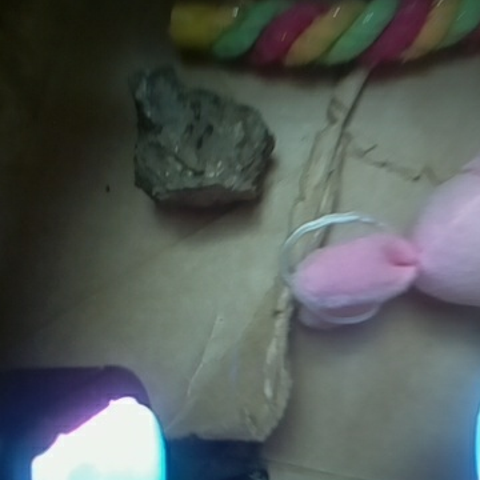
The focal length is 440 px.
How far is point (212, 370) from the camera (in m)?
0.115
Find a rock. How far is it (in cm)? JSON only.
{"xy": [206, 146], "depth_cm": 10.7}
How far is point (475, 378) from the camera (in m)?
0.119
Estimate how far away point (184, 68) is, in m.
0.133
